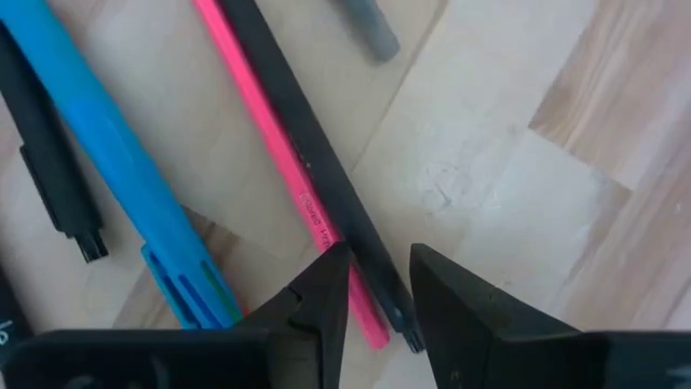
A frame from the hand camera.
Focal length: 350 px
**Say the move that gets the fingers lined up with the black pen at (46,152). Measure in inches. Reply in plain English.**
Go 4.0 inches left and 1.2 inches up.

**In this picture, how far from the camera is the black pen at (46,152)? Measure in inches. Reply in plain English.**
It's about 4.2 inches away.

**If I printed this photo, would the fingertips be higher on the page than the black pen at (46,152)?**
No.

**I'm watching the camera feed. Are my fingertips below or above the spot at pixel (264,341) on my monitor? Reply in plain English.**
The fingertips appear above the spot at pixel (264,341) in the frame.

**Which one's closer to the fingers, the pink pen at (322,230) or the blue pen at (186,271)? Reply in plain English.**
The pink pen is nearest.

